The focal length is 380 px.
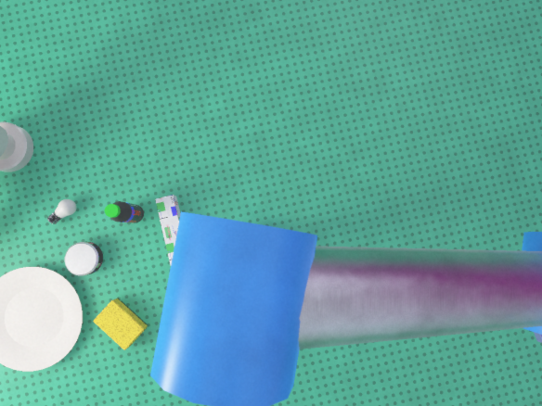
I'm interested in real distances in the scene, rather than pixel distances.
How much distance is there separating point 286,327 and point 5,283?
101.4 cm

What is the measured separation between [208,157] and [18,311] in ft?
2.058

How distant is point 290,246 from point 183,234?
6.7 cm

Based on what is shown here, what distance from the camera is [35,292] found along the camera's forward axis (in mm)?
972

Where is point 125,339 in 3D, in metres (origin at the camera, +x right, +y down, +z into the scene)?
(-0.360, 0.340, 0.932)

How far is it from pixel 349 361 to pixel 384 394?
0.123 meters

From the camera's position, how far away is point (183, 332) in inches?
8.54

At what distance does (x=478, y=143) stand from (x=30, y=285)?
4.071ft

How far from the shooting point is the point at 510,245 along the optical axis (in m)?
0.991

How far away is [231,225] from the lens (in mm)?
215

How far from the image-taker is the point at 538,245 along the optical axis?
0.391 metres

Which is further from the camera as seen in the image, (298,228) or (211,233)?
(298,228)

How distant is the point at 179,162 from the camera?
1004 millimetres

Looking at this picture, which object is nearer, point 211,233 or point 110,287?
point 211,233

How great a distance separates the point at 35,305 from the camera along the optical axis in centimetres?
96.9

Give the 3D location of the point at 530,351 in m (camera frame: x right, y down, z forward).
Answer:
(0.682, 0.392, 0.969)

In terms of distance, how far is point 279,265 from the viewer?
0.220m

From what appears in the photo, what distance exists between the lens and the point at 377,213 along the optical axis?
3.267 ft

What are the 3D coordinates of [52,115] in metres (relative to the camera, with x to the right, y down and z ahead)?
(-0.582, -0.233, 1.012)

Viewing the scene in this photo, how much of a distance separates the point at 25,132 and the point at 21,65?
189 mm
